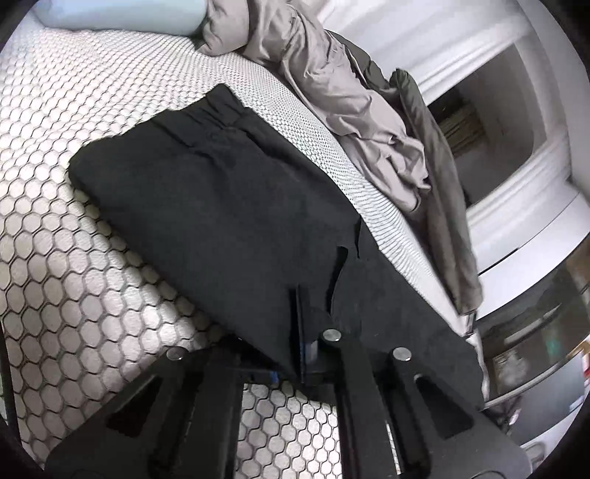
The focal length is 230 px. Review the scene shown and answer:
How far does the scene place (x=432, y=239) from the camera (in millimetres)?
735

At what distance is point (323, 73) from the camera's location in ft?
1.827

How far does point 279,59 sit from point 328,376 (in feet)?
2.464

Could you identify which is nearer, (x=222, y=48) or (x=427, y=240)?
(x=222, y=48)

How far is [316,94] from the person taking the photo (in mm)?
574

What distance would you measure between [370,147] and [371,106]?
0.133 m

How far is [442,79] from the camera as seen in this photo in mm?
1076

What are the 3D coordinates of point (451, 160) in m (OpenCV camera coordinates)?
(0.627, -0.296, 0.686)

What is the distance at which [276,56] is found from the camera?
0.524 metres

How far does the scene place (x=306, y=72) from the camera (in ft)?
1.781

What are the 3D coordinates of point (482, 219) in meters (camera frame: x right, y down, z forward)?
(1.949, -0.178, 1.685)

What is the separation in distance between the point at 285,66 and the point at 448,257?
2.753ft

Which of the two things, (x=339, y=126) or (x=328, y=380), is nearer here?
(x=328, y=380)

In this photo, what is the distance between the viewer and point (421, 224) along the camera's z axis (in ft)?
2.494

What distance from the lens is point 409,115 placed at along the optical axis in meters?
0.754

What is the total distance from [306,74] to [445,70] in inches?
54.71

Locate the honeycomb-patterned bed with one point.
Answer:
(66, 279)
